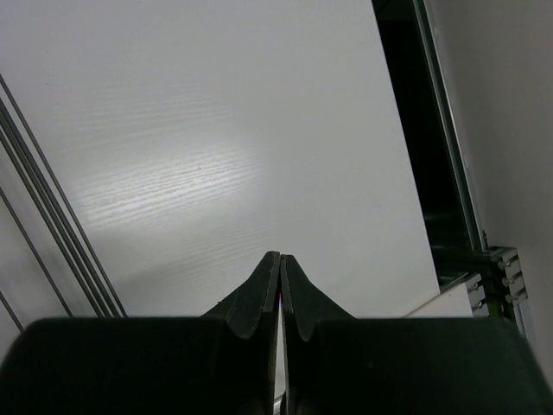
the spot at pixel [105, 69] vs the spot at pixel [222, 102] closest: spot at pixel [105, 69]
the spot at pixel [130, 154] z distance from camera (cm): 30.1
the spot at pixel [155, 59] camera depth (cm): 31.5
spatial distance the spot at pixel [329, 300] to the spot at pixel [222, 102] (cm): 29.5
